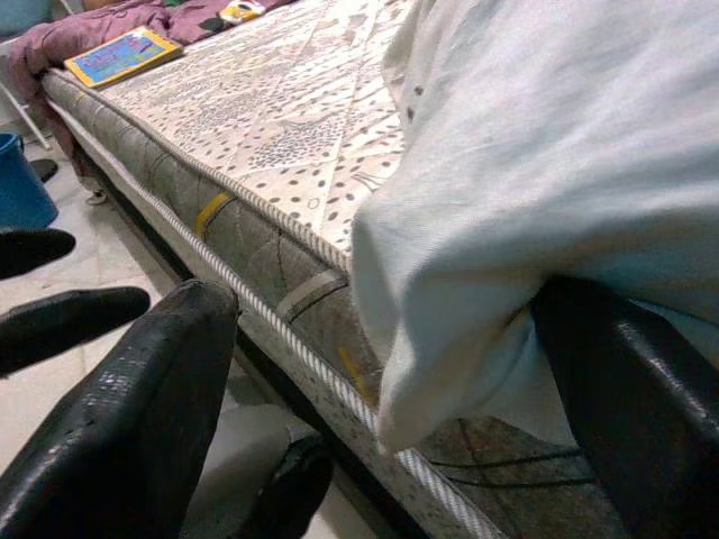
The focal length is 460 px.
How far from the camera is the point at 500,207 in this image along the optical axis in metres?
0.081

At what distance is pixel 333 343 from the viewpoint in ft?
0.779

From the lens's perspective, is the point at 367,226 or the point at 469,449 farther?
the point at 469,449

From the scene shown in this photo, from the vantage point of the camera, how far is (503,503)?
0.159m

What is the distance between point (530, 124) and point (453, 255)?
0.104 ft

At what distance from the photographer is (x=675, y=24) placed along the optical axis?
0.086 m

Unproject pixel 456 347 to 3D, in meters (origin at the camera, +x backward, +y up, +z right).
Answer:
(-0.090, -0.016, 0.019)

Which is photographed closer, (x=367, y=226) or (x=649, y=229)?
(x=649, y=229)

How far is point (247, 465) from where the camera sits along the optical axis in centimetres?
30.5

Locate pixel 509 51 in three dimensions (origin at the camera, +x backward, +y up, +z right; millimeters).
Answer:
(-108, 50, 35)

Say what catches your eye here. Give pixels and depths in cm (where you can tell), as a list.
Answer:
- blue bin (24, 186)
- colourful book (118, 56): 87.1 cm

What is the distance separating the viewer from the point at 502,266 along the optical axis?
82 mm

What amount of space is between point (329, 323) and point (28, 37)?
1196 mm

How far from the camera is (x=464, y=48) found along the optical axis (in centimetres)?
13.1

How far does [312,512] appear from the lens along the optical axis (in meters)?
0.347

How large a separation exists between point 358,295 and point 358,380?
127 millimetres

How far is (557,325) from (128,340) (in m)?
0.075

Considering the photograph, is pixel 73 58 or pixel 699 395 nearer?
pixel 699 395
